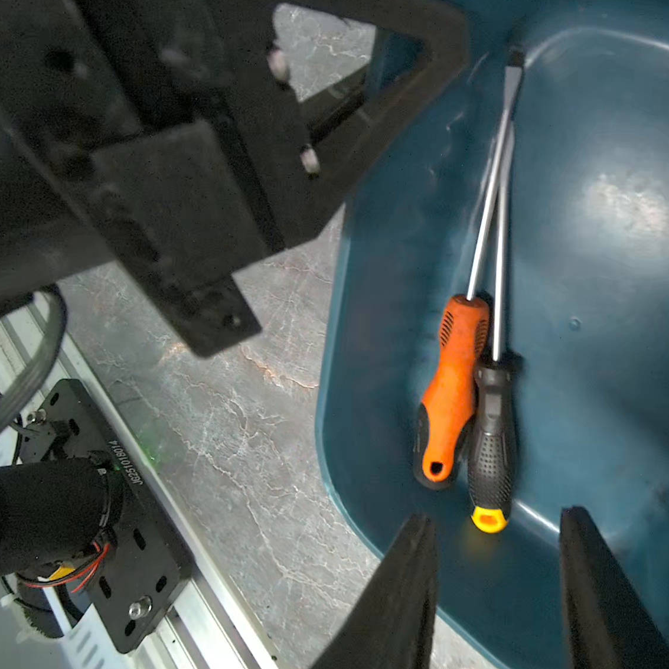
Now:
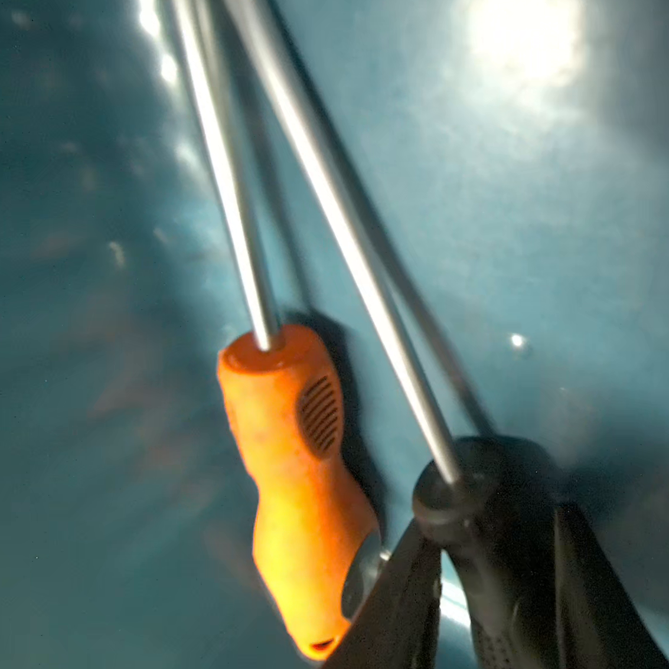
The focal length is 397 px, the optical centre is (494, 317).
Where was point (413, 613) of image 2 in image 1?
on the gripper
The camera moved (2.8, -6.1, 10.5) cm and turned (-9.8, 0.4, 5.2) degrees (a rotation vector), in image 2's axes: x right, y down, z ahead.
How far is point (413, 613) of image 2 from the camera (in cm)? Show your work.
Same point in image 1: it moves with the camera, so can't triangulate
Depth by eye ≈ 7.2 cm
